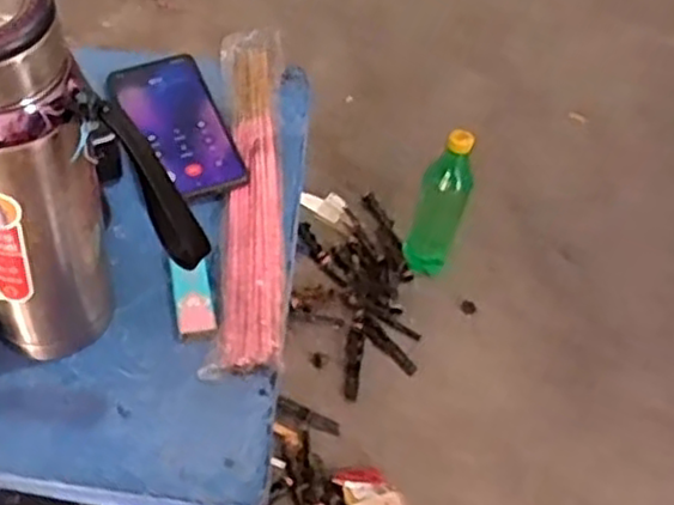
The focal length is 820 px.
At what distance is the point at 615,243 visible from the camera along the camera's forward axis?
1.128 meters

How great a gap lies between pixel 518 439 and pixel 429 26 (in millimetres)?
656

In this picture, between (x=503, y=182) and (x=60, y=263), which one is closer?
(x=60, y=263)

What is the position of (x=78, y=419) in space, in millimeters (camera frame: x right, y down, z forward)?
(-153, 99, 478)

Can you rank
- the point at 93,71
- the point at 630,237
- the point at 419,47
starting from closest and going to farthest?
the point at 93,71 → the point at 630,237 → the point at 419,47

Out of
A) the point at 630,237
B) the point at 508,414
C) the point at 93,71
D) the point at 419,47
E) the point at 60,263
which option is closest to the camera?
the point at 60,263

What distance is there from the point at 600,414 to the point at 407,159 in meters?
0.438

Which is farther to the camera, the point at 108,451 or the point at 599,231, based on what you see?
the point at 599,231

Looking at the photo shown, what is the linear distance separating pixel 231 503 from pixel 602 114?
969 mm

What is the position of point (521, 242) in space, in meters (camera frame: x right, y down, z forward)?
(0.241, -0.015, 1.117)

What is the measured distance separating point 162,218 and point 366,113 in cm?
87.0

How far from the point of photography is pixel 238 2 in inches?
53.35

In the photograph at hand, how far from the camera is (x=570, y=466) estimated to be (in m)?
0.953

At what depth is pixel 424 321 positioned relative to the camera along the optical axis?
1.045 m

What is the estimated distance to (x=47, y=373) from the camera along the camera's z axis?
0.492 metres

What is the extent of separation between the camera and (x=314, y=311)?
3.378 feet

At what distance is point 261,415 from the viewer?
495mm

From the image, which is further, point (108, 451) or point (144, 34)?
point (144, 34)

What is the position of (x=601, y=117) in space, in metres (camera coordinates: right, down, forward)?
(0.386, -0.200, 1.243)

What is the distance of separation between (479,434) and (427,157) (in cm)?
42.5

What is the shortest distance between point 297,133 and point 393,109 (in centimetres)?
60.4

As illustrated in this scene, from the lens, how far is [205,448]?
47.7 cm

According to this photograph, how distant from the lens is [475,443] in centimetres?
95.9
